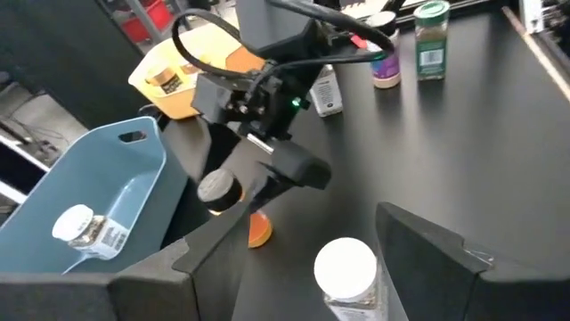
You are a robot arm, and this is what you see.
Sweeping your eyes across the image from left to right, which do you reach first, the green-lidded spice jar at (432,12) or the white-lidded spice jar at (93,234)?
A) the white-lidded spice jar
B) the green-lidded spice jar
A
Is the claim 'the white-lidded spice jar at (93,234) is not on the right side of the photo' correct?
A) yes
B) no
A
Once the image is turned upside down by a half-turn rotation, is the dark lid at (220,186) on the right or left of the green-lidded spice jar at (432,12)?
A) left
B) right
B
If this photo were flipped vertically, would the dark lid appear on the left or right side of the gripper?
A) right
B) left
B
